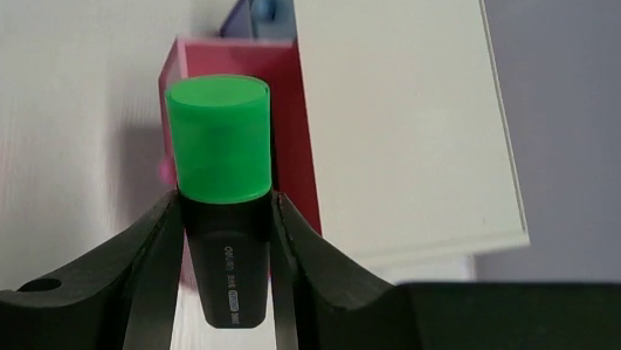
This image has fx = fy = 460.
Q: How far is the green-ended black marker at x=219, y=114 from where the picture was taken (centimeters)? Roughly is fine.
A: About 11 cm.
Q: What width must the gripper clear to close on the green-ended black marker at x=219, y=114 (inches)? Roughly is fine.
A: About 1 in.
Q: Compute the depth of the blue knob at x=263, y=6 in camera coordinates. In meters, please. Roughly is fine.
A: About 0.33 m.
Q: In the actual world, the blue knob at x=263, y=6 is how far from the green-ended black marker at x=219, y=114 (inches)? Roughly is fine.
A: About 9 in.
